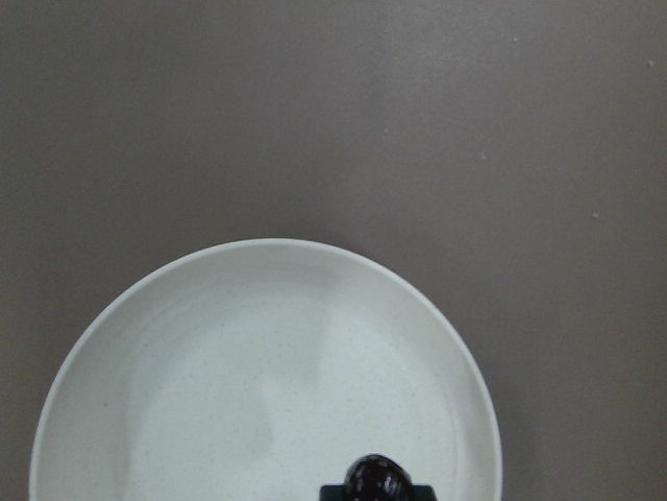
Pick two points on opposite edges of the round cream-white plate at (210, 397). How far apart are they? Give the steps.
True span ≈ 18.0 cm
Opposite edges: (59, 370), (478, 370)
Apparent span = 478 − 59 = 419 px
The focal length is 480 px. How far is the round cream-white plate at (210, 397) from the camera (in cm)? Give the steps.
Distance from the camera = focal length × true span ÷ apparent span = 480 × 18.0 ÷ 419 = 20.6 cm
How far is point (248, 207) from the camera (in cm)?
24.3
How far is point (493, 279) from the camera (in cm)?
25.1
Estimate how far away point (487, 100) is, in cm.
25.9
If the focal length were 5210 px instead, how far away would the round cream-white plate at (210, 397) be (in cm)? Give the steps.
Distance from the camera = focal length × true span ÷ apparent span = 5210 × 18.0 ÷ 419 = 223.8 cm
